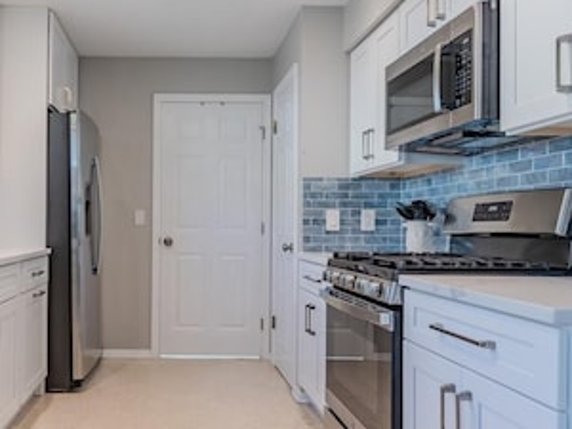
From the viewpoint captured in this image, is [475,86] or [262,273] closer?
[475,86]

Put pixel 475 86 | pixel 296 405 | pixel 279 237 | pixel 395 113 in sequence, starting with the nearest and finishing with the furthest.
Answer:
pixel 475 86 → pixel 395 113 → pixel 296 405 → pixel 279 237

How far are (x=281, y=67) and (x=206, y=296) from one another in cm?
189

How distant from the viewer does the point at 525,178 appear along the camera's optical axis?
2.34 meters

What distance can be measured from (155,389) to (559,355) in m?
2.83

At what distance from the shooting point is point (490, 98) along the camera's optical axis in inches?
80.9

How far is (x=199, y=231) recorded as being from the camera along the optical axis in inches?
176

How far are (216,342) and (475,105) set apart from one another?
3.03 m

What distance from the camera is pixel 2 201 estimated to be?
3256 mm

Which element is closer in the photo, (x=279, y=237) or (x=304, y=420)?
(x=304, y=420)

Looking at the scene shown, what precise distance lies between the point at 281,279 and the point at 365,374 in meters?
1.97

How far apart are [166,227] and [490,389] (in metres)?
3.37

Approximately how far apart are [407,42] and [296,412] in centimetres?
207

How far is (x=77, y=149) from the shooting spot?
11.1 ft

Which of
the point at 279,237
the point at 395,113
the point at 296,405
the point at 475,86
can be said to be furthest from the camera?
the point at 279,237

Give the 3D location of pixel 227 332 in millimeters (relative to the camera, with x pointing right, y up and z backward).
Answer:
(-499, -978, -4457)

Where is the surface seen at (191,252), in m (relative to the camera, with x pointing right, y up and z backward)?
(-0.80, -0.32, -4.44)

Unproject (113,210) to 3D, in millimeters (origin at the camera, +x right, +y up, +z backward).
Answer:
(-1427, 30, -4335)

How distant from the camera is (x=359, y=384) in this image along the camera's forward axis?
7.15 ft

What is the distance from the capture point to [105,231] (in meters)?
4.31

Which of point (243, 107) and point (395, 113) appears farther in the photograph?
point (243, 107)

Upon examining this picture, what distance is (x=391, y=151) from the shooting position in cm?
290

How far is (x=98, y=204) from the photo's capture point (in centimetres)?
367
